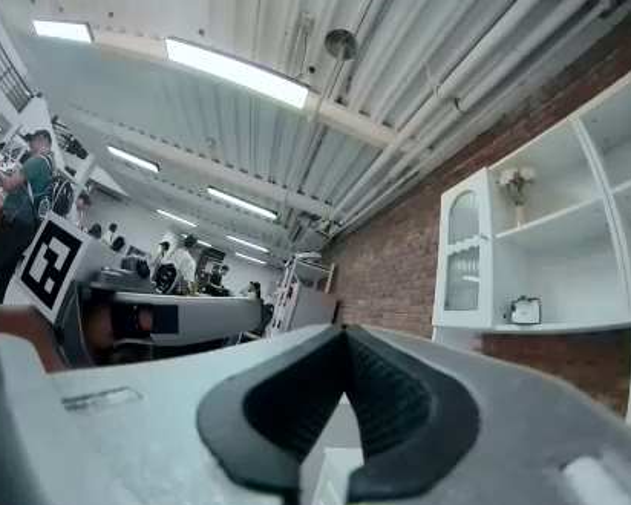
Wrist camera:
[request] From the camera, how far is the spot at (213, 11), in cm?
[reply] 118.8 cm
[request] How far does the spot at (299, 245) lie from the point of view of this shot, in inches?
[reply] 222.8 in
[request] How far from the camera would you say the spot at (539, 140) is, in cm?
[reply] 53.3 cm
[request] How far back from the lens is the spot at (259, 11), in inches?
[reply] 45.2 in
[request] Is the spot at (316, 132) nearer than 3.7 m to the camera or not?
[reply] yes
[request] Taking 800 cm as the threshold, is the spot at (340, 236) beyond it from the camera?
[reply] no
